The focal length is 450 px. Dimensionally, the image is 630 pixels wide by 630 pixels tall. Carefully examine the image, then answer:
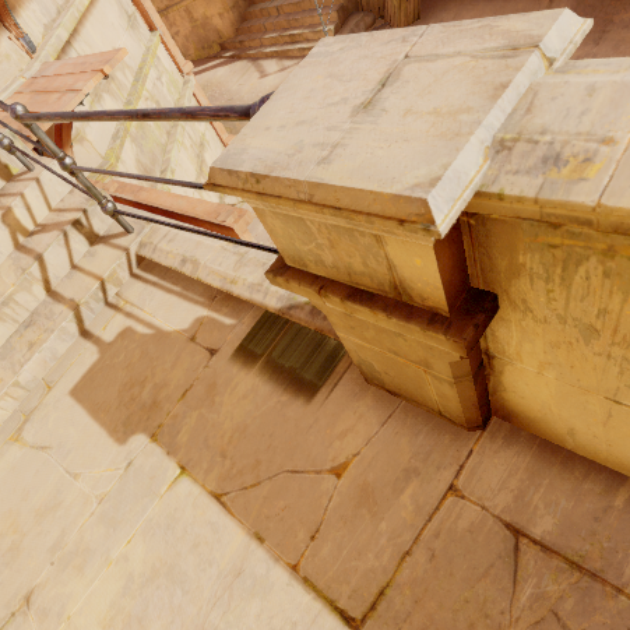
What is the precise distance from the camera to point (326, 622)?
1.45 m

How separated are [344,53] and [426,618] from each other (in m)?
1.66

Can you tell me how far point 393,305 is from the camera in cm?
119

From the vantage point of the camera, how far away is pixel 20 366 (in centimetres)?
286

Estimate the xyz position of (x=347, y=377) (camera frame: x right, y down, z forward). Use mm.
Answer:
(139, 293, 2023)

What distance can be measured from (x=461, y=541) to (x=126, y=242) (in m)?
2.89

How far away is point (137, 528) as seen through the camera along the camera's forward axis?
1947 millimetres

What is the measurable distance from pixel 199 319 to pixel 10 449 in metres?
1.48

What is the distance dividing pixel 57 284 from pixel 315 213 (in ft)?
9.95

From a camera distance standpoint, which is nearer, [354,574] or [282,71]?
[354,574]

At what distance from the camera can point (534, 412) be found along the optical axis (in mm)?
1466

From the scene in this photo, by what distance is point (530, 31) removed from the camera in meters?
0.95

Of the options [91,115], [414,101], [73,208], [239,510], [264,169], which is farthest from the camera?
[73,208]

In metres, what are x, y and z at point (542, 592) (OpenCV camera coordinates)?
(0.68, 0.84, 1.31)

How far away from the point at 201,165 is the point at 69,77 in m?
4.70

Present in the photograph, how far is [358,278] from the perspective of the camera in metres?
1.23

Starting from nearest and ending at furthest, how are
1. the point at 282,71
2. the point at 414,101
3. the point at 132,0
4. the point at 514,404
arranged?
1. the point at 414,101
2. the point at 514,404
3. the point at 132,0
4. the point at 282,71

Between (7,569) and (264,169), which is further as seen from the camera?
(7,569)

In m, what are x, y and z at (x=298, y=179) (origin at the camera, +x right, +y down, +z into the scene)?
(-0.04, -0.28, 0.98)

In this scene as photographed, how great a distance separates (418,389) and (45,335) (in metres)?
2.60

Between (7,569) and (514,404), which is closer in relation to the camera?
(514,404)

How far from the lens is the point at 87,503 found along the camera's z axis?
7.04ft

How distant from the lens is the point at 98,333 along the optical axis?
2982 mm
